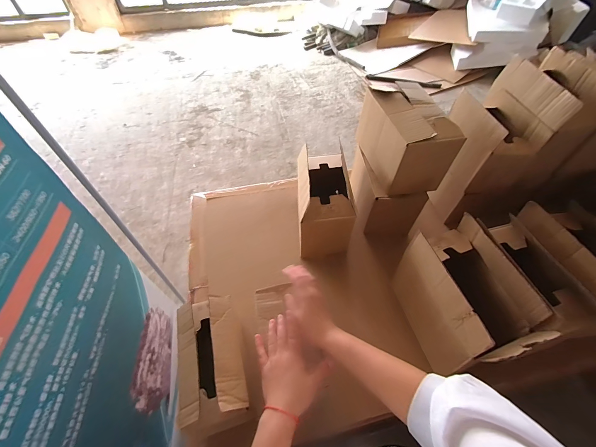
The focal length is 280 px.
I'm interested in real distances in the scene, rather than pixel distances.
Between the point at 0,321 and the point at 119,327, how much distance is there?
1.193ft

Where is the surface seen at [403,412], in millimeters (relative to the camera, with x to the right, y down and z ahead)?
(146, 262, 384)

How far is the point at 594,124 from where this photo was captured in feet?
2.10

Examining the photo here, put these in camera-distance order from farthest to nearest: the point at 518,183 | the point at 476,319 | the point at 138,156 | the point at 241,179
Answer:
the point at 138,156, the point at 241,179, the point at 518,183, the point at 476,319

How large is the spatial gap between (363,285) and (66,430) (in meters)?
0.73

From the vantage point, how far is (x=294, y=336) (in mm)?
465

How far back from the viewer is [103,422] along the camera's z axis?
0.71 metres

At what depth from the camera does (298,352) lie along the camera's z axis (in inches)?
17.95

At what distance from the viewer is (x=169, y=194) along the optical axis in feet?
6.82

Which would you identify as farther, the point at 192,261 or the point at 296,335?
the point at 192,261

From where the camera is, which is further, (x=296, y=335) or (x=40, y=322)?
(x=40, y=322)

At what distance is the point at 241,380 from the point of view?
452 mm

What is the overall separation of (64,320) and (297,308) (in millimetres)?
550

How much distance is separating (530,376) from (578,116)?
0.71 meters

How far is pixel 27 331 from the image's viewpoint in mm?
538

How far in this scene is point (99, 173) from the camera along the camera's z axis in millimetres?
2093

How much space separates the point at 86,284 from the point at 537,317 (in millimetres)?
967

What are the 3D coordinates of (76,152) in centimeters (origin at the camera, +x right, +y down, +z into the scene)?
(-176.6, -56.5, 221.4)

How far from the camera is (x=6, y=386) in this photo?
1.613 ft

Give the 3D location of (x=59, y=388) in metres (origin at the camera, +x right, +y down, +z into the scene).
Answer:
(-0.510, 0.354, 0.593)

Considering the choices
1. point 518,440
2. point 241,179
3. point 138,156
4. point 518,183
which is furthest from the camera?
point 138,156

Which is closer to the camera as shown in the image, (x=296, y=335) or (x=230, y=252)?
(x=296, y=335)

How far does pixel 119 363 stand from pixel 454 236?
37.78 inches
